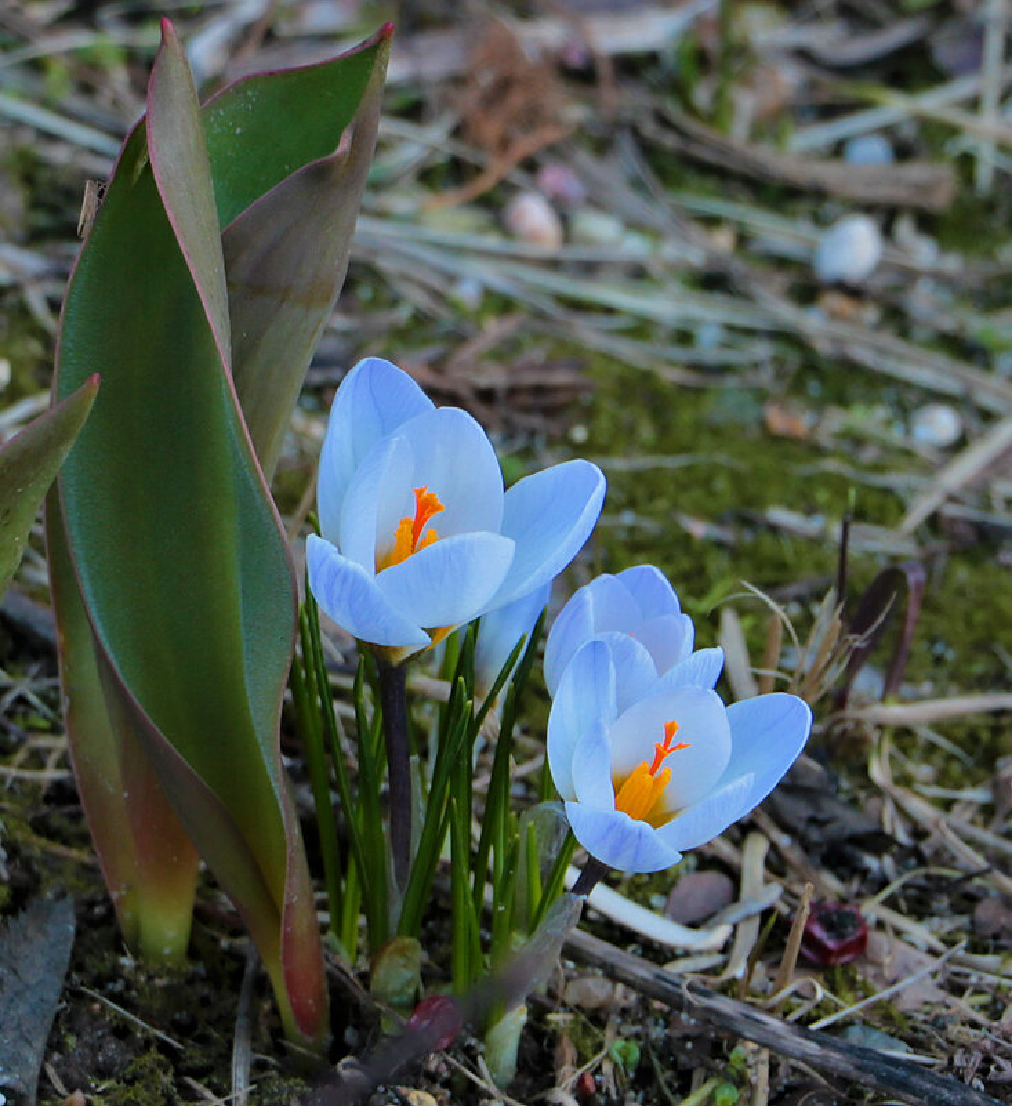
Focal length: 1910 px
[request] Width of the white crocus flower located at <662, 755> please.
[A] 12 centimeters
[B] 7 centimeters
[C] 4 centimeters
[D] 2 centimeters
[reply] [C] 4 centimeters
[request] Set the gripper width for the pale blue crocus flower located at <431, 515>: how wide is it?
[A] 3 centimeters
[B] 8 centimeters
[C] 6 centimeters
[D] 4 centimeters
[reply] [D] 4 centimeters
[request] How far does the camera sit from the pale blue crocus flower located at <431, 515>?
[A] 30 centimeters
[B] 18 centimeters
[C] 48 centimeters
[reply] [A] 30 centimeters
